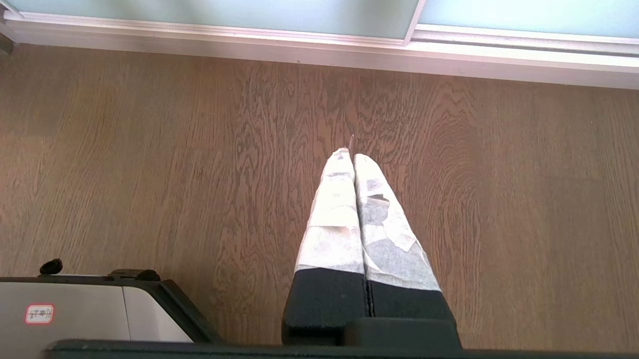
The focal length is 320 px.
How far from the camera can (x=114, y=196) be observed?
0.67 m

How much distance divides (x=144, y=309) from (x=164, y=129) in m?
0.43

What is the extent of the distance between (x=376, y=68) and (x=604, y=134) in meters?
0.53

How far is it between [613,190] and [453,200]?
0.35m

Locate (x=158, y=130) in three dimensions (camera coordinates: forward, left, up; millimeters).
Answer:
(698, 351, 110)

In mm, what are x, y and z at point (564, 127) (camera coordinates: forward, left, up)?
(702, -542, 118)

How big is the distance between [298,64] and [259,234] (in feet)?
1.28

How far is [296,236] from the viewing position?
2.143ft

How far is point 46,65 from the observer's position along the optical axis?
73.0 cm

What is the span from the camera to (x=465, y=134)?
2.287 feet

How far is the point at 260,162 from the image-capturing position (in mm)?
685

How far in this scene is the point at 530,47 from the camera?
0.65 metres

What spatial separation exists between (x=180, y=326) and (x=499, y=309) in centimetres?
59.0

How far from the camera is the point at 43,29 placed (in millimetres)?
696

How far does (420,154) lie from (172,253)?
0.55 m

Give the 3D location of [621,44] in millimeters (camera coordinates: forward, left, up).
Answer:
(650, -616, 280)

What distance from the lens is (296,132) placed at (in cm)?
69.9

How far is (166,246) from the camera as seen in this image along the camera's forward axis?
25.40 inches
